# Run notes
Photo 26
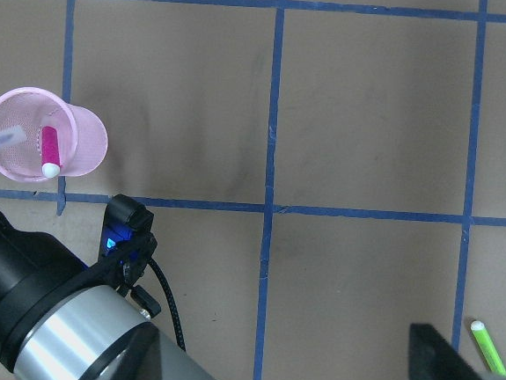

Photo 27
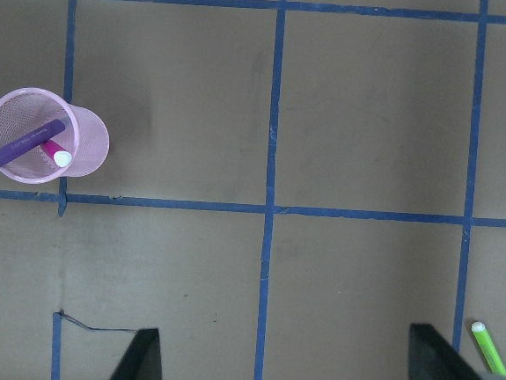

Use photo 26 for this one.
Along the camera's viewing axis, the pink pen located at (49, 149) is 0.396 m out.
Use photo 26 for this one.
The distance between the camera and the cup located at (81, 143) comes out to 0.402 m.
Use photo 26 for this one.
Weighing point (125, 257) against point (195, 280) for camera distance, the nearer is point (125, 257).
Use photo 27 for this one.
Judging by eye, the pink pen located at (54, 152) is 0.403 m from the camera.
